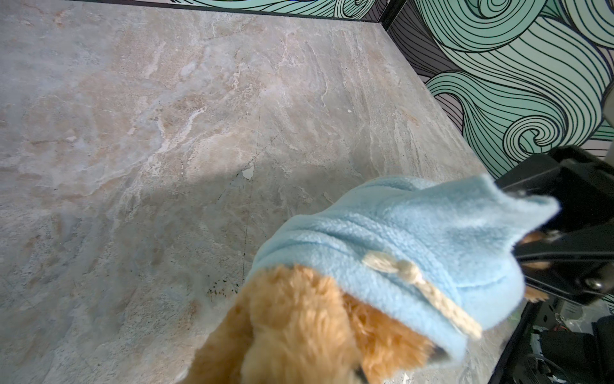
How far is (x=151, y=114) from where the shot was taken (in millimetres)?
278

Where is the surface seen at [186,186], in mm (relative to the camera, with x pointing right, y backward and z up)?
(-140, -260, 13)

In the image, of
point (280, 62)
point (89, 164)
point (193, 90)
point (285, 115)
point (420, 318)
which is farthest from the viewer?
point (280, 62)

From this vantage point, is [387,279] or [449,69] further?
[449,69]

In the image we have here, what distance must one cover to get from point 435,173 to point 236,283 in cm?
43.4

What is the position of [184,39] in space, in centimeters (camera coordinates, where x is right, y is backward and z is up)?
(-18.9, -34.6, 23.8)

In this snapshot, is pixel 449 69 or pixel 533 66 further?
pixel 449 69

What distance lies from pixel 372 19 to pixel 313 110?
0.486 meters

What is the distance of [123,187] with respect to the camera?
9.27 inches

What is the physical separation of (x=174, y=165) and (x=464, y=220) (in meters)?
0.289

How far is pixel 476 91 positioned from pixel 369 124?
1.238 feet

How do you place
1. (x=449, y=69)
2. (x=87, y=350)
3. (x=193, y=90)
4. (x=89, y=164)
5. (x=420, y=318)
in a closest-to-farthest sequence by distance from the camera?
(x=420, y=318)
(x=87, y=350)
(x=89, y=164)
(x=193, y=90)
(x=449, y=69)

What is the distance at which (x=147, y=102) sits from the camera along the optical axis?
0.929 feet

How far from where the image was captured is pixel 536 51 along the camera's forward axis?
18.57 inches

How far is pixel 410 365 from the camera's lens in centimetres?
7.7

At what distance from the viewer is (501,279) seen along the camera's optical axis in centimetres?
8.1

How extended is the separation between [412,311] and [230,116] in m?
0.324

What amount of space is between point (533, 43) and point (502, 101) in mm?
113

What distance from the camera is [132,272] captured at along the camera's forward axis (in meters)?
0.211

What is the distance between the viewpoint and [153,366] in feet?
0.626

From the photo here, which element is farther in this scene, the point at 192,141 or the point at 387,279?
the point at 192,141

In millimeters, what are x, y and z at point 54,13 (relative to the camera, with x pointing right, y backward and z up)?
(-326, -284, 228)

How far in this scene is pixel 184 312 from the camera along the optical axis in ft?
0.700
